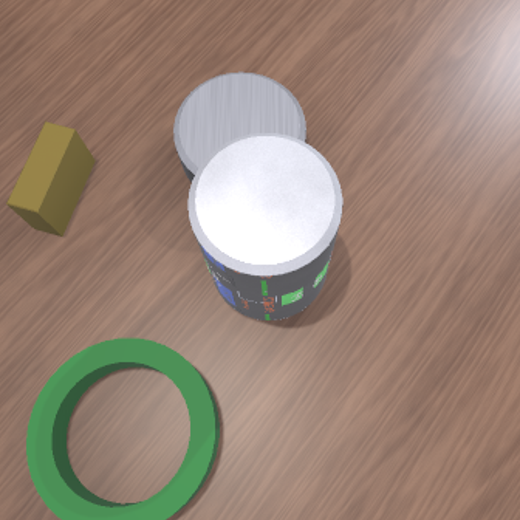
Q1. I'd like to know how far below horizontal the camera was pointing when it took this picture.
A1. about 73 deg

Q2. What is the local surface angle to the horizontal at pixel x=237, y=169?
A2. about 0 deg

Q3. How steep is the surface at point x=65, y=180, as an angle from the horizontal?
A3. about 90 deg

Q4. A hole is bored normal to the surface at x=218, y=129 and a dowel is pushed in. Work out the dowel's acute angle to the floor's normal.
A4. about 0 deg

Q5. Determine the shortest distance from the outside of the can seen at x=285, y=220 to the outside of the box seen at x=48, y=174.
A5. about 98 mm

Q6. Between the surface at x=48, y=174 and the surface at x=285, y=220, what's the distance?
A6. about 165 mm

